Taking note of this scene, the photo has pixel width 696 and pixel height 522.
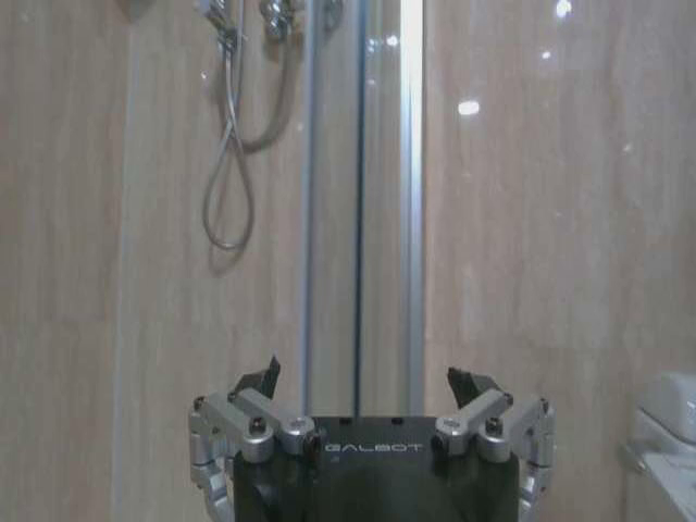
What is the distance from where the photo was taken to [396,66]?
0.770 meters

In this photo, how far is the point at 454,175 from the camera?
79.3 centimetres

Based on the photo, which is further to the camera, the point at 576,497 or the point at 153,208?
the point at 153,208

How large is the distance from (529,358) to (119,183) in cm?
113.4

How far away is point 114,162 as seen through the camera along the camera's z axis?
1018 mm

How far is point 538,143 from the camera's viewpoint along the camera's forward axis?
74.9 centimetres

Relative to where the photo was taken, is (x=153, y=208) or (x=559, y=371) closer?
(x=559, y=371)

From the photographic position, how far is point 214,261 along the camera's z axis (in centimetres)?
94.1

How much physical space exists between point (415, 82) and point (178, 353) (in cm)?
79.8

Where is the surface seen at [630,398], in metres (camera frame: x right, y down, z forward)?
(0.512, 0.184, 0.642)

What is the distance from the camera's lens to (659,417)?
535 mm

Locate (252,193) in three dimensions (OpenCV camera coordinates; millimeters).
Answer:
(-259, -141, 926)

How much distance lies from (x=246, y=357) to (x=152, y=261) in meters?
0.368

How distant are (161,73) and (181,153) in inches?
8.76

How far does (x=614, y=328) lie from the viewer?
664 millimetres

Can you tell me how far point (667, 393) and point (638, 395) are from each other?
0.421ft

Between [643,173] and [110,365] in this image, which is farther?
[110,365]

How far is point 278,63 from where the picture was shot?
36.66 inches

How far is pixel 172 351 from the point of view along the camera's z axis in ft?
3.151

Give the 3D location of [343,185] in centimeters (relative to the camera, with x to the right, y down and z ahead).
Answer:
(-1.9, -13.1, 77.9)

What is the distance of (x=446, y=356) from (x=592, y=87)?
52.0cm
